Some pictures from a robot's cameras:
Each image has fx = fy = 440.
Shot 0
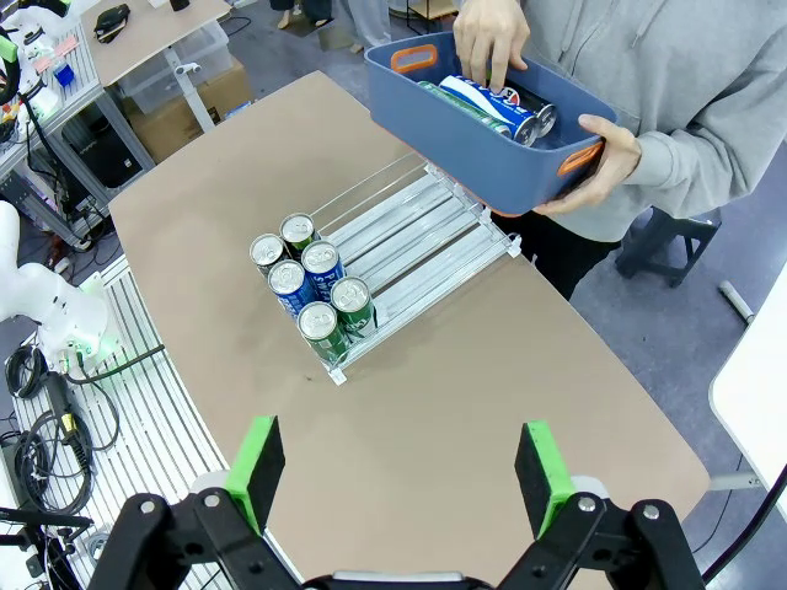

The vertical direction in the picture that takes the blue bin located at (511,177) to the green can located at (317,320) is down.
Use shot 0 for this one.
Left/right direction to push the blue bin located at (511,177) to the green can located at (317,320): left.
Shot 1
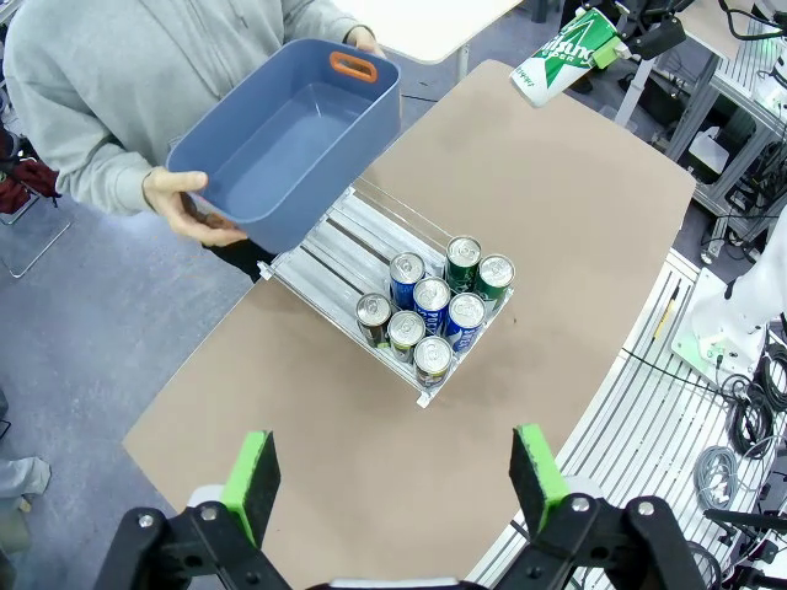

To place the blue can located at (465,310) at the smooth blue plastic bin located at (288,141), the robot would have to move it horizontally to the left in the image.
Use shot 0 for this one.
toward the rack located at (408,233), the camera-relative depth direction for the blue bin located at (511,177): farther
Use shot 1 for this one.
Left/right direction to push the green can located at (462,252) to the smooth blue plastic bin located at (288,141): left.
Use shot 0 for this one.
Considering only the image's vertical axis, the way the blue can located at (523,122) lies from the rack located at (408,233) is up.
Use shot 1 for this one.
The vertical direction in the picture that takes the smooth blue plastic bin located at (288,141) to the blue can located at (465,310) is down.
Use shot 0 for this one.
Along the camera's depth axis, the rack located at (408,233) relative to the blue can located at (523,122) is farther.
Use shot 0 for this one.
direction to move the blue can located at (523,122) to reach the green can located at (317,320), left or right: left
